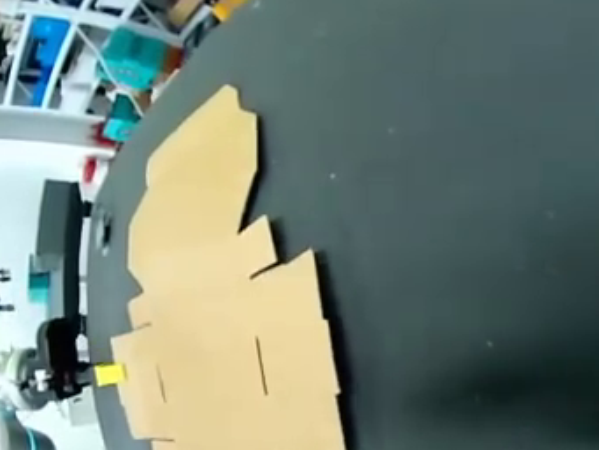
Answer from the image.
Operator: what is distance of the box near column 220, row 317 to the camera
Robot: 30.6 cm
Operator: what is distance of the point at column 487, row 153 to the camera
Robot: 17.3 cm
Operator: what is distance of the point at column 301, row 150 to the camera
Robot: 27.7 cm
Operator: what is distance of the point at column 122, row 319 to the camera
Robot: 55.1 cm
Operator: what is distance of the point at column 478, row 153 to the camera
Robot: 17.7 cm
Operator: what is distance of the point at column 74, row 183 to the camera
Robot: 141.2 cm
